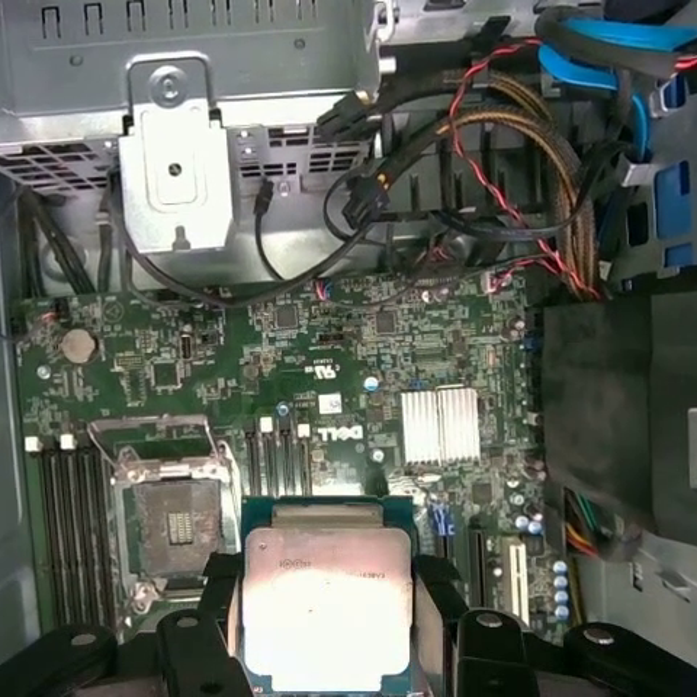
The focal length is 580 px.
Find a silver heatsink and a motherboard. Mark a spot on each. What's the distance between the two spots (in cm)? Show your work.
Silver heatsink: pixel (439, 417), depth ≈ 33.6 cm
Motherboard: pixel (166, 413), depth ≈ 34.3 cm
Gap in the image plane ≈ 16.1 cm
Depth gap = 34.3 - 33.6 = 0.7 cm
Distance = √(gap in the image plane² + depth gap²) = √(16.1² + 0.7²) = 16.1 cm
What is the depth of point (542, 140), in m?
0.245
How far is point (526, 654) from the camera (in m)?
0.101
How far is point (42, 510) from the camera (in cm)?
34.1
